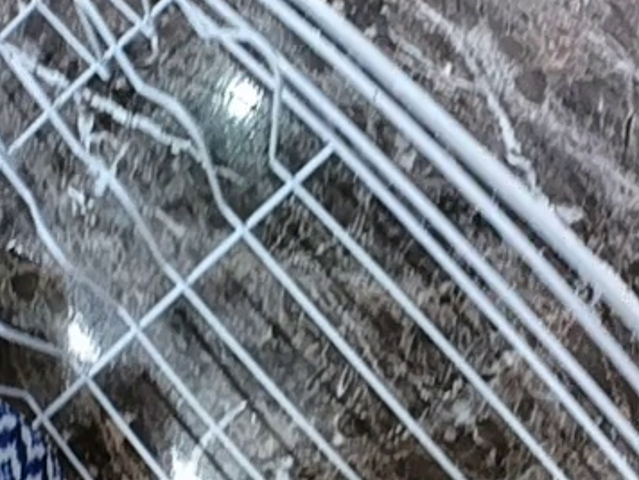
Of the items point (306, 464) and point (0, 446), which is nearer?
point (0, 446)

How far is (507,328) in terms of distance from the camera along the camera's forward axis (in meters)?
0.231

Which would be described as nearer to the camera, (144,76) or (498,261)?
(498,261)

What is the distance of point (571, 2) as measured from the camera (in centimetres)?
26.5

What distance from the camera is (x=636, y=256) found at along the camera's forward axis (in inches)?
9.65

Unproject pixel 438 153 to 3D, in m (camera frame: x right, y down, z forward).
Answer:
(0.052, -0.037, 0.263)

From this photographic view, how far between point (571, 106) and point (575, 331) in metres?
0.098

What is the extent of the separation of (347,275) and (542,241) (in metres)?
0.085

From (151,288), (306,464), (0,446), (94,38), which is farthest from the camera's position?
(94,38)

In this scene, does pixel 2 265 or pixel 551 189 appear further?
pixel 2 265

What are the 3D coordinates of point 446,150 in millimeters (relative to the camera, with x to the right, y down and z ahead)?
(55, -39, 262)

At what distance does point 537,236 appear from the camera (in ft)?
0.826

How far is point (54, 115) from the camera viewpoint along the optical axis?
0.289 m

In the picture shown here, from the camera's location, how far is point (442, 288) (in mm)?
254

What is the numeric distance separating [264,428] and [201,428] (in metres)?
0.028

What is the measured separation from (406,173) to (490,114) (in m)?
0.047

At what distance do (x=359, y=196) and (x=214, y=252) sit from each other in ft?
0.219

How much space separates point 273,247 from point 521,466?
0.467 feet

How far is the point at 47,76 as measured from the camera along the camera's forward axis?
0.294m

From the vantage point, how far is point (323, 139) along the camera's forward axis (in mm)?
270

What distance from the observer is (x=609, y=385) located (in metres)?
0.239

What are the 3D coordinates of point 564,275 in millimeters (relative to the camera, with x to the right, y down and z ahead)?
(104, 15, 248)

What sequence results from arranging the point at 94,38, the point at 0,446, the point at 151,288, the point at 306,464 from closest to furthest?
the point at 0,446 < the point at 306,464 < the point at 151,288 < the point at 94,38
